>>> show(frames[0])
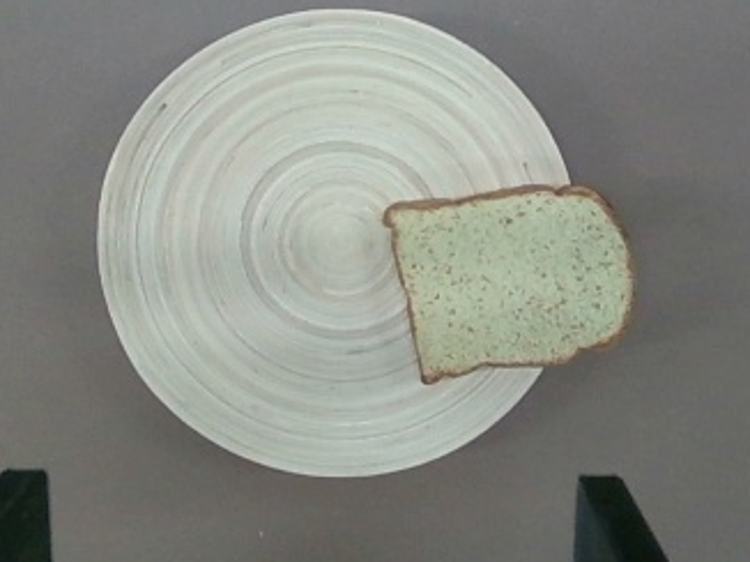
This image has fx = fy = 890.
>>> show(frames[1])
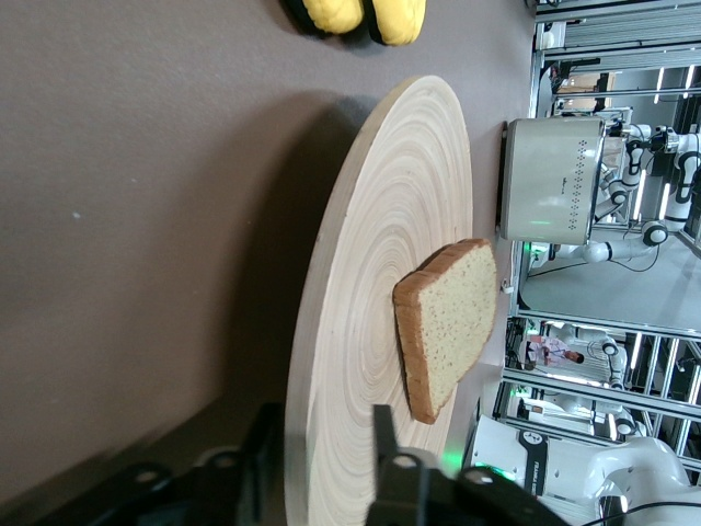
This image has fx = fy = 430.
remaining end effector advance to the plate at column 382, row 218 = 3.2 in.
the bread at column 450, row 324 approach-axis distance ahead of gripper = 6.3 in.
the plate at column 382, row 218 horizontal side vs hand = Right.
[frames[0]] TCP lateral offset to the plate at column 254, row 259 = 2.7 in left.
